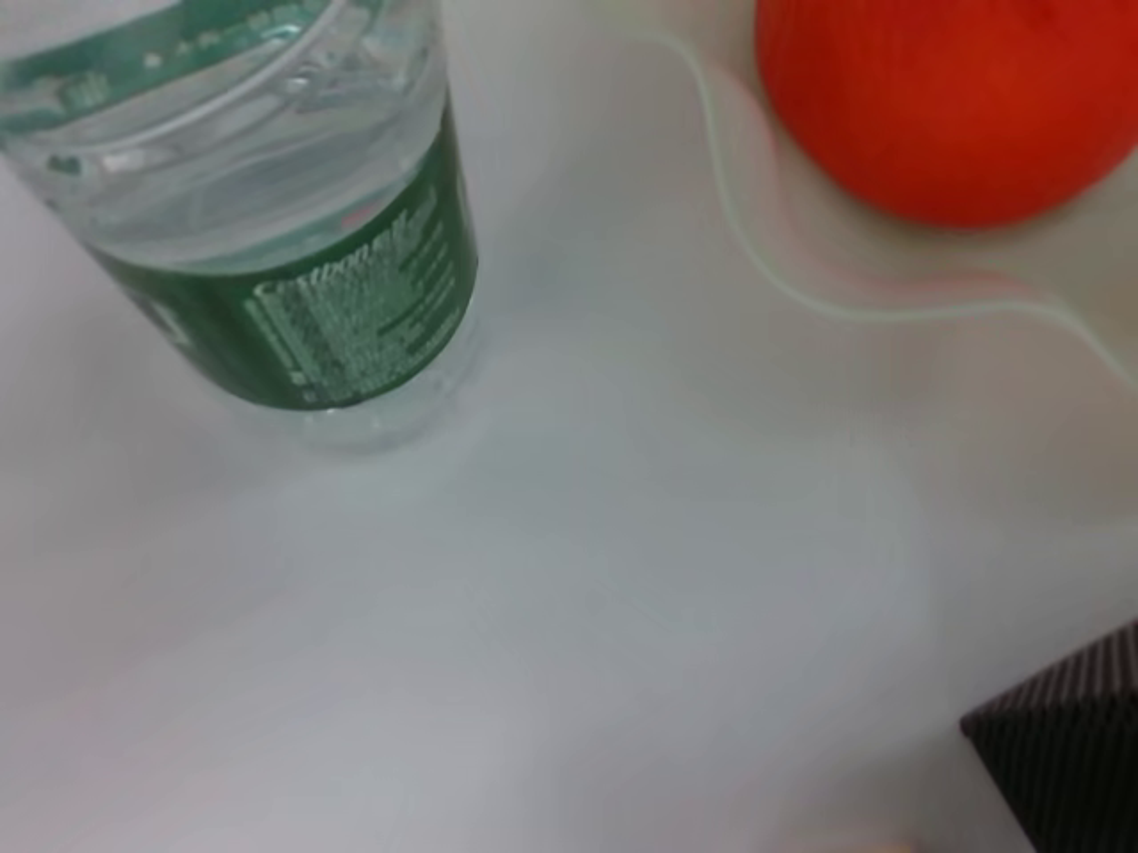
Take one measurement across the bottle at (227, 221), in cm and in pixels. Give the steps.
True size ≈ 6.4 cm
Opposite edges: (61, 221), (470, 221)
Size in pixels = 470 - 61 = 409 px
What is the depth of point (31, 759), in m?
0.20
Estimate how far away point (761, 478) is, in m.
0.22
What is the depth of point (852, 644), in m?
0.21
